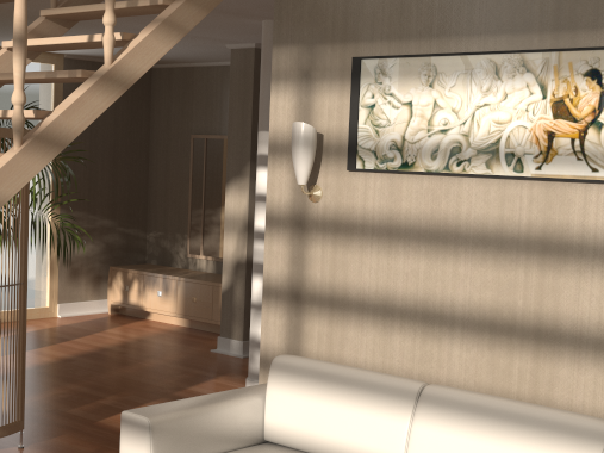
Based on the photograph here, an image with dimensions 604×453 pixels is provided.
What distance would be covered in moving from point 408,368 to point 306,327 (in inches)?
22.3

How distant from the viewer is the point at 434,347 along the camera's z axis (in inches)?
172

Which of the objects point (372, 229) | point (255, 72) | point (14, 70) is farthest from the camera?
point (255, 72)

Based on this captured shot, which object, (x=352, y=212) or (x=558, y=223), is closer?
(x=558, y=223)

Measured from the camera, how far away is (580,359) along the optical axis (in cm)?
396

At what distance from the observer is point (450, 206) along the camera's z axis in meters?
4.31

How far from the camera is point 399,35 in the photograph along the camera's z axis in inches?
175

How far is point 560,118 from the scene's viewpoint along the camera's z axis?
3.98 metres

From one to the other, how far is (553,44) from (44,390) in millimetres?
4119

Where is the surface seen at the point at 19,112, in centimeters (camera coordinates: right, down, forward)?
(-105, -42, 388)

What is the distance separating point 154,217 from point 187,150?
2.63 feet

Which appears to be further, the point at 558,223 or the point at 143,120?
the point at 143,120

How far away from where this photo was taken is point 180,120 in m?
10.1

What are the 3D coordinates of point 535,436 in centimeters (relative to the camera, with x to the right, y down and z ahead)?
(78, 71, 357)

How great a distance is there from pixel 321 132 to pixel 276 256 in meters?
0.62

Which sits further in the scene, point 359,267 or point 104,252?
point 104,252

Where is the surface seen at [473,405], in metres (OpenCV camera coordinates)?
(0.61, 0.63, 3.75)

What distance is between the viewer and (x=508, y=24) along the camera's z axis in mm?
4126

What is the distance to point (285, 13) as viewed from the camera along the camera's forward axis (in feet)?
15.9

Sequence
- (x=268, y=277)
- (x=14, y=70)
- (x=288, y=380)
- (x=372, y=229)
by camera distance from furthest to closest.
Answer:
(x=268, y=277) > (x=372, y=229) > (x=288, y=380) > (x=14, y=70)

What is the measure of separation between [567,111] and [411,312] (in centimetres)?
106

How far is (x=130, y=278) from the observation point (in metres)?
9.76

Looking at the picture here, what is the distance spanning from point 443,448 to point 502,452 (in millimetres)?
228
